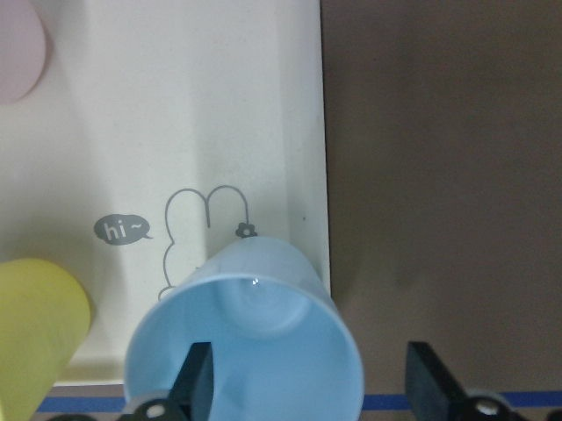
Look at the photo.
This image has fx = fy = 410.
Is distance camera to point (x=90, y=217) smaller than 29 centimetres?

yes

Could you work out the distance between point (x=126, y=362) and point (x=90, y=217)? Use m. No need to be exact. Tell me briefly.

The estimated distance from point (x=90, y=217) to point (x=126, y=362) is 0.10 metres.

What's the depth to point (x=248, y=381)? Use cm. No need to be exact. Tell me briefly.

In this image, the depth of point (x=248, y=381) is roughly 18 centimetres.

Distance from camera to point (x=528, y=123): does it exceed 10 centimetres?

yes

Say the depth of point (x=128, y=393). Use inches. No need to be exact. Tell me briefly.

Along the camera's viewing axis, point (x=128, y=393) is 5 inches out.

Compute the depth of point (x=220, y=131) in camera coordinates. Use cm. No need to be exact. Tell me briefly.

Looking through the camera, point (x=220, y=131) is about 19 centimetres away.

